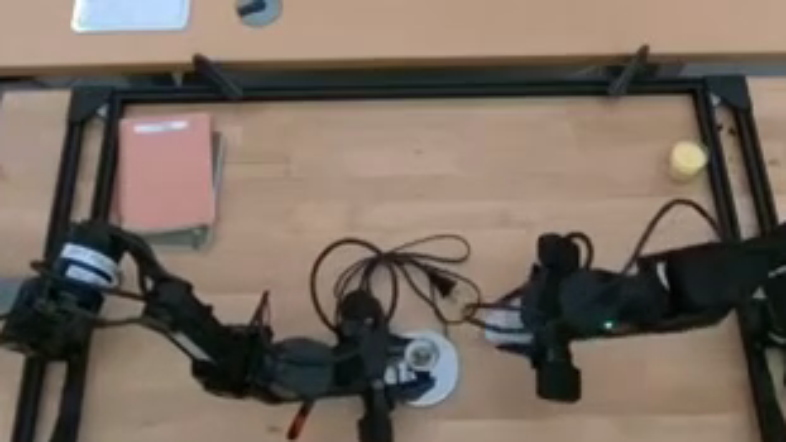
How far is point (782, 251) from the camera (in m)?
0.744
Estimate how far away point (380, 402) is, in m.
0.936
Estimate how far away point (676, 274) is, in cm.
80.4
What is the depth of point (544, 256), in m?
0.919
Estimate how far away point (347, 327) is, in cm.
90.7
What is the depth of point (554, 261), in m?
0.913
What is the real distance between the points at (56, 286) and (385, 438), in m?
0.405
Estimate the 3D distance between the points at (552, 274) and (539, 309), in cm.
8.7
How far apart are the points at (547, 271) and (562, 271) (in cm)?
1.9
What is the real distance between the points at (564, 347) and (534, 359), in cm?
3.7
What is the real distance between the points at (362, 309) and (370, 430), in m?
0.141
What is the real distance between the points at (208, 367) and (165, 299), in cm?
15.6
